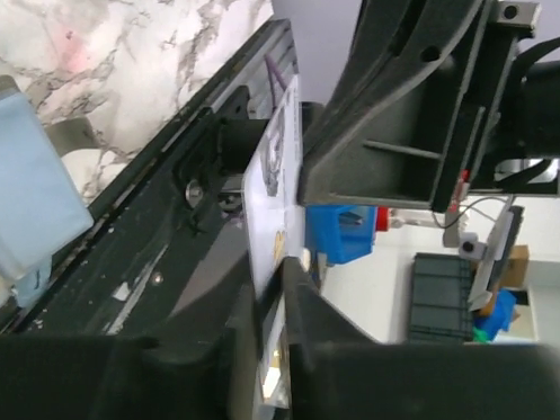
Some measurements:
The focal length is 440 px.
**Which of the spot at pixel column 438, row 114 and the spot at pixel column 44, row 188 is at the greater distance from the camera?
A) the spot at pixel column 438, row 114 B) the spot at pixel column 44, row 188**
B

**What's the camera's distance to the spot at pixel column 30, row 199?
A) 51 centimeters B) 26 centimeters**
B

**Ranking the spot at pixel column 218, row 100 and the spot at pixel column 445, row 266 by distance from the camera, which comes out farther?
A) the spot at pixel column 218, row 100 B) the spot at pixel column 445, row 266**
B

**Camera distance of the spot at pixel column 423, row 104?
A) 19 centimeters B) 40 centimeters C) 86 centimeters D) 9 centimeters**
A

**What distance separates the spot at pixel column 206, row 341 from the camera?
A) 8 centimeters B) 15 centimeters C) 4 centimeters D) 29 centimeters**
A

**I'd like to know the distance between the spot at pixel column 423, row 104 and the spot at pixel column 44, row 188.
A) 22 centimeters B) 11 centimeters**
A

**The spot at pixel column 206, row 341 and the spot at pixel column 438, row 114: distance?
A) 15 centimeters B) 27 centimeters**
A

